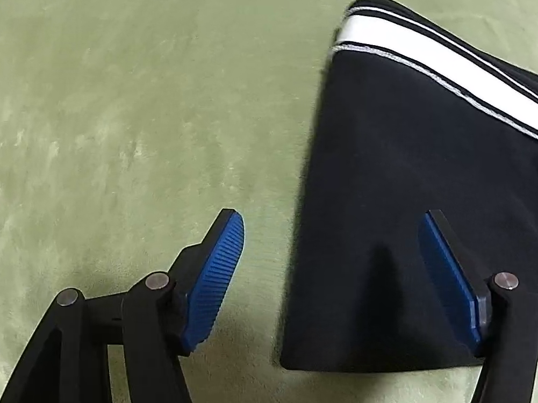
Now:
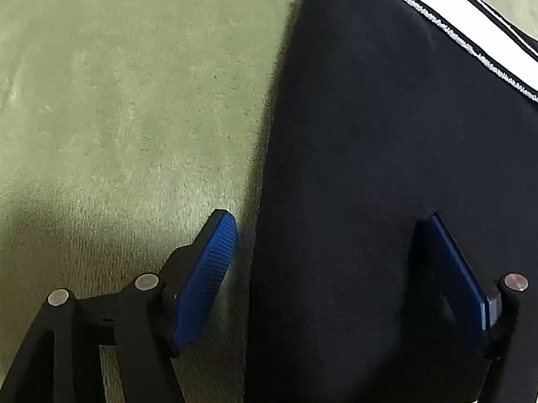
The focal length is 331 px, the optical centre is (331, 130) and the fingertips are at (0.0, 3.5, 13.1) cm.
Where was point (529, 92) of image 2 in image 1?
[522, 127]
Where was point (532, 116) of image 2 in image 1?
[524, 149]
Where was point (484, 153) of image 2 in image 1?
[484, 180]
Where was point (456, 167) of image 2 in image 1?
[459, 191]
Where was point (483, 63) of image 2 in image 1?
[477, 107]
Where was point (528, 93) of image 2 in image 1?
[521, 128]
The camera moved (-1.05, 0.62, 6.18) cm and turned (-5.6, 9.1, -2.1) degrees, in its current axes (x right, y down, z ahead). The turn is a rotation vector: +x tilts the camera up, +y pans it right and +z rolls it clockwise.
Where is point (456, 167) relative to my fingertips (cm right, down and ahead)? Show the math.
In image 1: (459, 191)
Lens distortion: small
Corrected for the turn = (459, 191) rotated by (5.6, -9.1, 2.1) degrees = (399, 159)
Shift in x = 399 - 456 = -57 px
Pixels from centre = 399 - 331 = 68 px
Depth = (focal length * move right - pixels from centre * move ahead) / shift = (331 * (-1.05) - 68 * 6.18) / (-57) = (-347.55 - 420.24) / (-57) = -767.79 / (-57) = 13.5 cm
Right of the camera ≈ 5.4 cm
Down from the camera ≈ 1.6 cm
From the fingertips = (right, down, depth) - fingertips = (5.4, 1.6, 13.5) - (0.0, 3.5, 13.1) = (5.4, -1.9, 0.4) cm
Between the fingers? no
